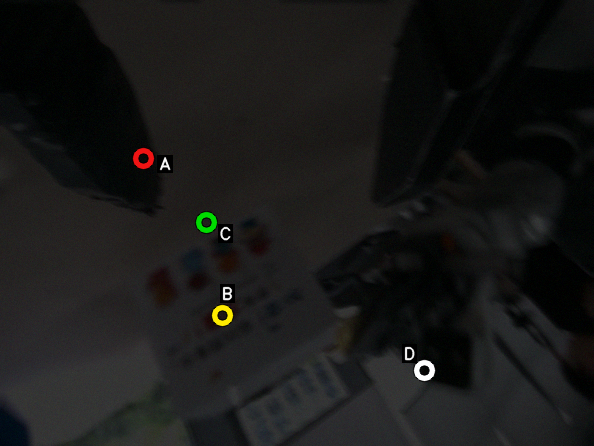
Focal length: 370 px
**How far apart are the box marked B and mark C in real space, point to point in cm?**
approx. 9 cm

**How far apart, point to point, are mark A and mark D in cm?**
approx. 23 cm

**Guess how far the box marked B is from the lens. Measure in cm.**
approx. 34 cm

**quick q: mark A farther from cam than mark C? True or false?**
false

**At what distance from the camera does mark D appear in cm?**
approx. 25 cm

